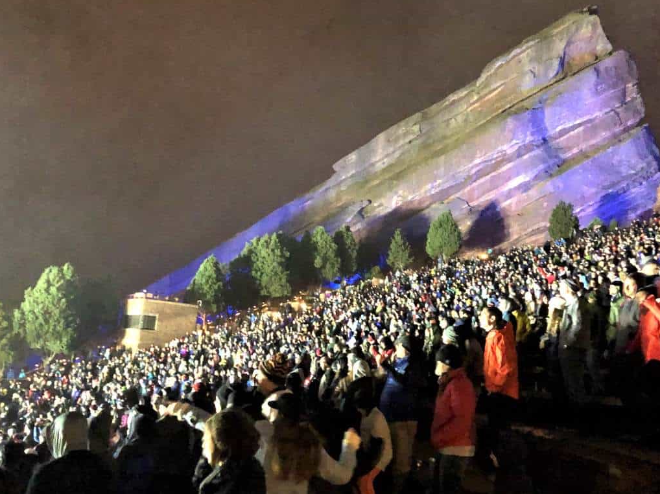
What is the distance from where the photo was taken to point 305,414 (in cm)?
331

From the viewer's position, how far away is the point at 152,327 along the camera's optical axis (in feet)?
57.0

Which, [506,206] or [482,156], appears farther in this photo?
[482,156]

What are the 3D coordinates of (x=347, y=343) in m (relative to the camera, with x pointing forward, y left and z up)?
(7.45, -0.26, -1.44)

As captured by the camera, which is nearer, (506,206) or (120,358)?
(120,358)

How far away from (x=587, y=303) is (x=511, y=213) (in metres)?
27.2

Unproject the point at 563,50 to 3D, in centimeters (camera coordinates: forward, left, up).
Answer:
(3601, -1701, 1430)

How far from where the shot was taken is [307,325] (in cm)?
1439

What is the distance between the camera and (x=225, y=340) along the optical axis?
15.7 meters

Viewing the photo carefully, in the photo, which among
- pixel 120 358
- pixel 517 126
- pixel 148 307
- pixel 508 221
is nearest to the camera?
pixel 120 358

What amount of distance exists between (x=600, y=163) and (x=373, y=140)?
25676mm

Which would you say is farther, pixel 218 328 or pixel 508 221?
pixel 508 221

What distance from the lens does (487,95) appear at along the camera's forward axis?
42890 mm

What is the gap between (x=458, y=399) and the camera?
2.64 metres

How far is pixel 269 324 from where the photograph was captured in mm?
18377

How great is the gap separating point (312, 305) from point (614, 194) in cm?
1533

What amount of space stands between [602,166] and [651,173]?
17.3ft

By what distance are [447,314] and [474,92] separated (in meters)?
41.5

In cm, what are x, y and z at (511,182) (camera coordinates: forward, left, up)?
(3377, -1233, 440)

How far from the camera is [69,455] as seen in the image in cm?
192

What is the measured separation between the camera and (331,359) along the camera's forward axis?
240 inches

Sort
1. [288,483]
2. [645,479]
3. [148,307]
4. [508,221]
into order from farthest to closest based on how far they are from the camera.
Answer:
[508,221] → [148,307] → [645,479] → [288,483]

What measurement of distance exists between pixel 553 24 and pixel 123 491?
4369cm
